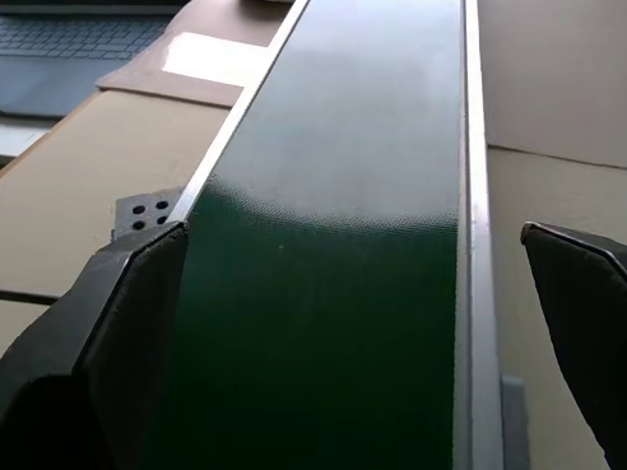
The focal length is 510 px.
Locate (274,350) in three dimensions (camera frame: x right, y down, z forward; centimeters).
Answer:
(-1.0, 3.0, 13.2)

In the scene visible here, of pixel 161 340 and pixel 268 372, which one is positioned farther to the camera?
pixel 268 372

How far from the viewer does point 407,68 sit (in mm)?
207

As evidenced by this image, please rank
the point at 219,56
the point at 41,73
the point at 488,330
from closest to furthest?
the point at 488,330, the point at 219,56, the point at 41,73

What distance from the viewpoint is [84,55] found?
52.6cm

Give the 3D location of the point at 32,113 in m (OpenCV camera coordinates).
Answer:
(-0.255, -0.110, 0.448)

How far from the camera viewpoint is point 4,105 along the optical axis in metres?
0.463

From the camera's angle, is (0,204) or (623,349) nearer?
(623,349)

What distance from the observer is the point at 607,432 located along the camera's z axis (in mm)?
76

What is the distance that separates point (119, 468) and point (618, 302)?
0.242ft

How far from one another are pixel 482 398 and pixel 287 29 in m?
0.189

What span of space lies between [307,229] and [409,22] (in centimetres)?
13.3

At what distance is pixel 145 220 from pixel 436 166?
0.113m

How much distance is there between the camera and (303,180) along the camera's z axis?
172 mm

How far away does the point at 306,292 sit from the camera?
14.4cm

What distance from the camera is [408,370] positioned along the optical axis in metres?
0.124

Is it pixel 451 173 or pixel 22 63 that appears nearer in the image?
pixel 451 173

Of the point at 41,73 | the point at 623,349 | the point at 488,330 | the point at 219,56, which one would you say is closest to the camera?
the point at 623,349

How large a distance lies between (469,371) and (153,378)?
0.234 feet

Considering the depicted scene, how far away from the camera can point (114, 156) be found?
27.6cm

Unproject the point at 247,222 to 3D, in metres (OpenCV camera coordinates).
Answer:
(-0.021, -0.004, 0.161)

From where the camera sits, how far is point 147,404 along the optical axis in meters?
0.077

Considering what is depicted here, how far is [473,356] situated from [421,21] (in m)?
0.175
